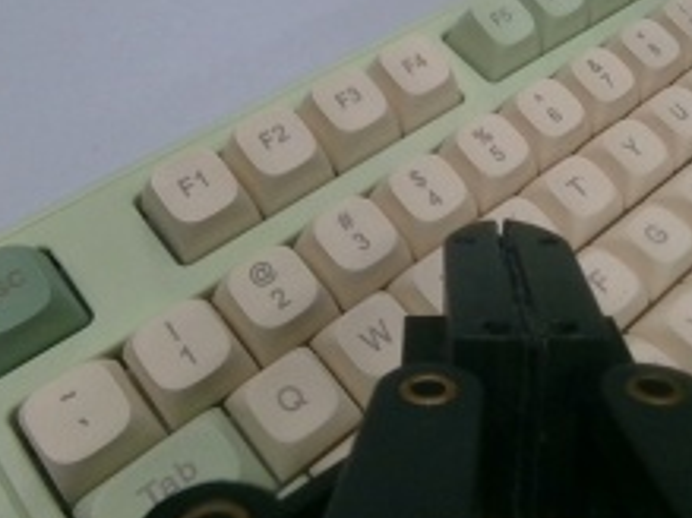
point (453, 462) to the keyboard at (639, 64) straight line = 14 centimetres
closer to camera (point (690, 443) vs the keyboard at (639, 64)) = point (690, 443)
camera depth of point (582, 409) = 7 centimetres
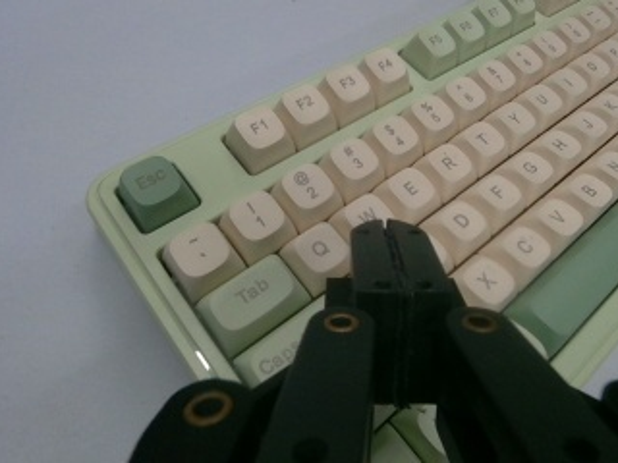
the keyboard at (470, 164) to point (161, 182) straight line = 10 centimetres
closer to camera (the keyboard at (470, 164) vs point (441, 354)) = point (441, 354)
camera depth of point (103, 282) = 15 centimetres
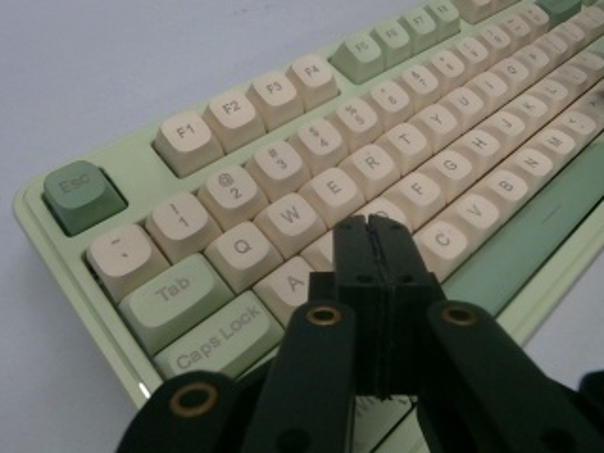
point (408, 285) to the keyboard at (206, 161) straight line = 9 centimetres
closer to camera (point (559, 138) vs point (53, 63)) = point (559, 138)
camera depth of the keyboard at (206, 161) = 15 centimetres
